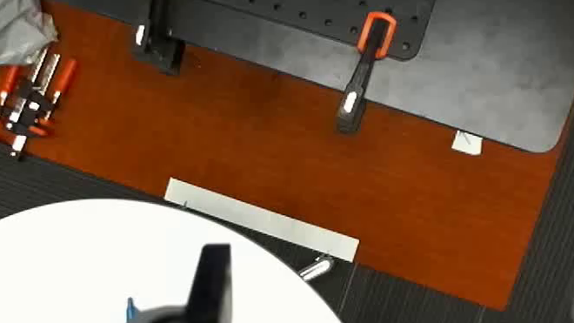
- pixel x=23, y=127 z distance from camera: 149.0 cm
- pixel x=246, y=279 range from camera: 65.0 cm
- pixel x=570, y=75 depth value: 62.3 cm
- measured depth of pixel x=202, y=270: 14.0 cm
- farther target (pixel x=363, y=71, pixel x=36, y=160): pixel x=36, y=160
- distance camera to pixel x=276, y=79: 146.4 cm
